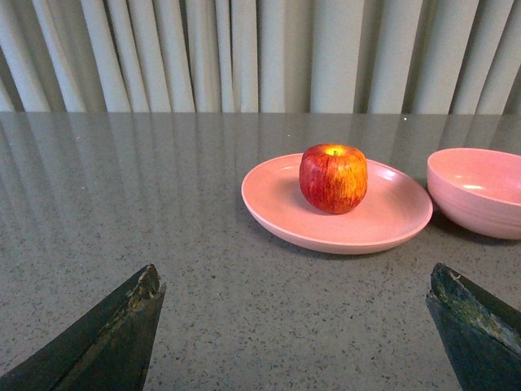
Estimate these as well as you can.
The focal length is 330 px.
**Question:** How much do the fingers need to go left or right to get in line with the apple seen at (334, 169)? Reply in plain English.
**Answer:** Relative to the jaws, the side-to-side position of the apple seen at (334, 169) is 60 mm right.

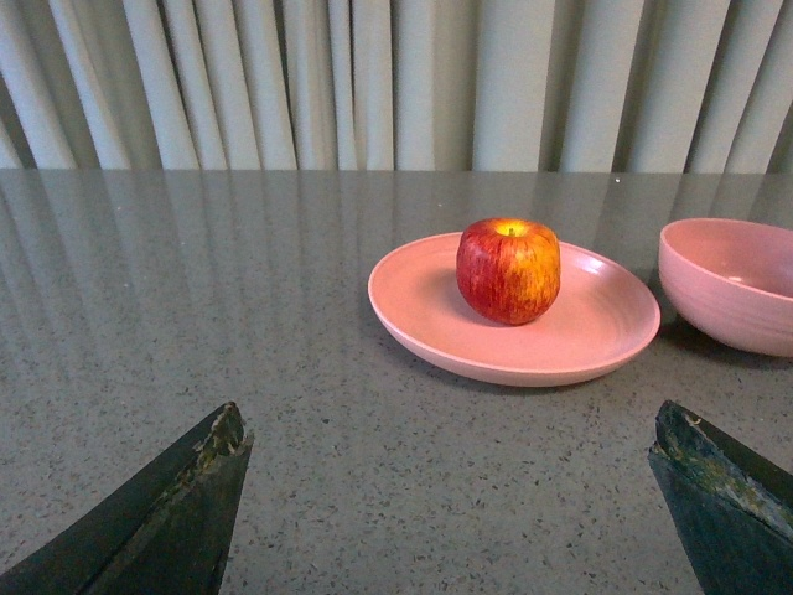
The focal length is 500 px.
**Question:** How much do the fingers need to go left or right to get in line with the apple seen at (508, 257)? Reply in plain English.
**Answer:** Relative to the jaws, the side-to-side position of the apple seen at (508, 257) is 60 mm right.

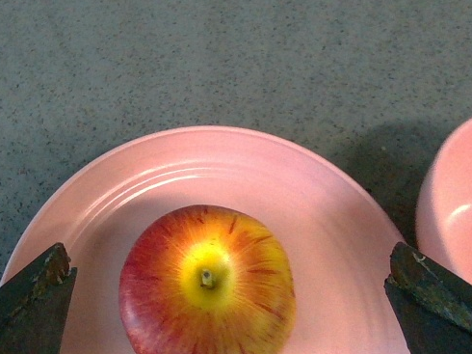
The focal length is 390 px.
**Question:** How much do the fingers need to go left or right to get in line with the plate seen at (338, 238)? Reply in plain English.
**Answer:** Relative to the jaws, the side-to-side position of the plate seen at (338, 238) is 71 mm right.

